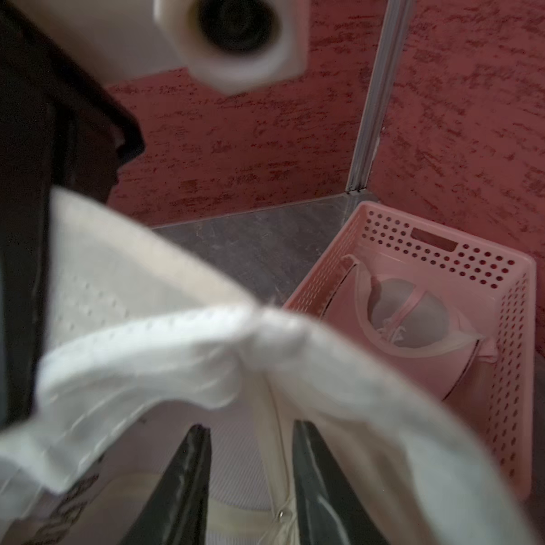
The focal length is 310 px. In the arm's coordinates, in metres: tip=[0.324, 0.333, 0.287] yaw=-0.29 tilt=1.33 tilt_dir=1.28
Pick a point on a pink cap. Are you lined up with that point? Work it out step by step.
Pink cap: at (407, 329)
Spot straight below the gripper: (249, 441)
Error right in the picture ~ 0.226 m
Error up in the picture ~ 0.241 m
Picture right, in the arm's axes = (cos(yaw), sin(yaw)) = (cos(-0.29), sin(-0.29)) = (0.958, -0.286)
Picture up, in the arm's axes = (-sin(yaw), cos(yaw)) = (0.286, 0.958)
Move = error right * picture right + error up * picture up = 0.226 * (0.958, -0.286) + 0.241 * (0.286, 0.958) = (0.285, 0.166) m
Target = tip + move = (0.324, 0.333) + (0.285, 0.166) = (0.609, 0.499) m
Length of the move = sqrt(0.285**2 + 0.166**2) = 0.330 m
Lined up (within 0.02 m)? 0.330 >= 0.02, so no
